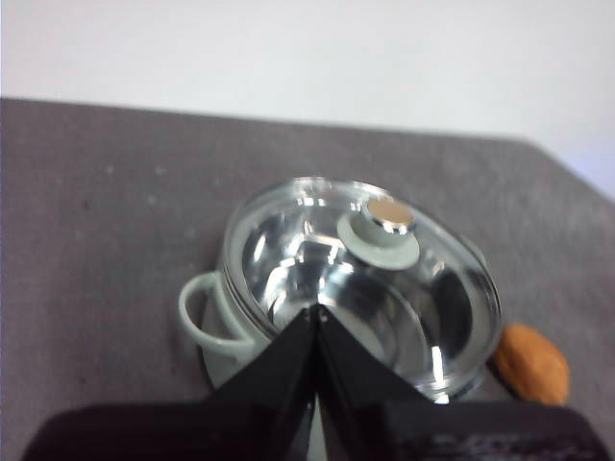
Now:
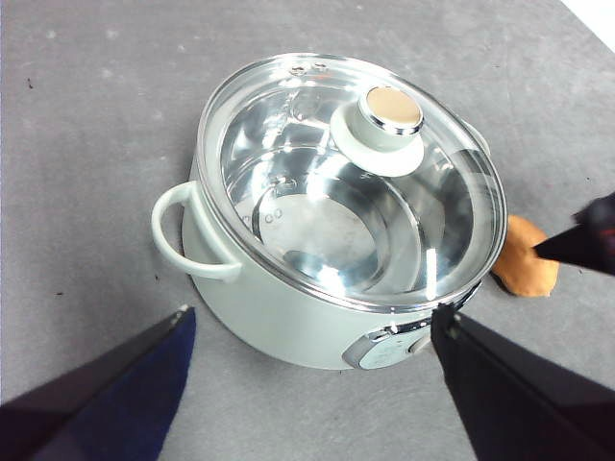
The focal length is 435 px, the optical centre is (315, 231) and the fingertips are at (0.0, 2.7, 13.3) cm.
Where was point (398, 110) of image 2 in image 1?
[394, 214]
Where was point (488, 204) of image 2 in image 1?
[484, 301]
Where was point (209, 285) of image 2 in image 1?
[221, 366]
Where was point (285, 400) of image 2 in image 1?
out of view
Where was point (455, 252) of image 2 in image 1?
[456, 344]
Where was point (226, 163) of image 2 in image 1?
[247, 262]
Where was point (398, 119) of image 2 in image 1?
[394, 220]
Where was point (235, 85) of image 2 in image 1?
[258, 202]
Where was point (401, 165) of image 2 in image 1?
[400, 260]
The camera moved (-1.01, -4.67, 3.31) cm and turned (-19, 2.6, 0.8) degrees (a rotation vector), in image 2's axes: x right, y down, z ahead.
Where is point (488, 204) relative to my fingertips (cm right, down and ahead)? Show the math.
In image 1: (484, 301)
Lens distortion: small
Corrected for the turn = (484, 301) rotated by (19, -2.6, -0.8) degrees = (462, 153)
Disparity in y = 153 - 204 = -51 px
Pixels from centre = 153 - 231 = -78 px
Depth = (focal length · move down - pixels from centre · move ahead) / disparity = (435 · (-4.67) - (-78) · 3.31) / (-51) = (-2031.45 - (-258.18)) / (-51) = -1773.27 / (-51) = 34.8 cm
Right of the camera = (x - centre x) · depth / focal length = (488 - 315) · 34.8 / 435 = 13.8 cm
Down from the camera = (y - centre y) · depth / focal length = (204 - 231) · 34.8 / 435 = -2.2 cm
From the fingertips = (right, down, depth) - fingertips = (13.8, -2.2, 34.8) - (0.0, 2.7, 13.3) = (13.8, -4.9, 21.5) cm
Would closing now pinch that exact spot? no
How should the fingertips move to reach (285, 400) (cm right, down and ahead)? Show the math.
In image 1: out of view, so can't triangulate
Depth ≈ 35.7 cm
Right of the camera = (x - centre x) · depth / focal length = (285 - 315) · 35.7 / 435 = -2.5 cm
Down from the camera = (y - centre y) · depth / focal length = (400 - 231) · 35.7 / 435 = 13.9 cm
From the fingertips = (right, down, depth) - fingertips = (-2.5, 13.9, 35.7) - (0.0, 2.7, 13.3) = (-2.5, 11.2, 22.4) cm
Would closing now pinch that exact spot? no
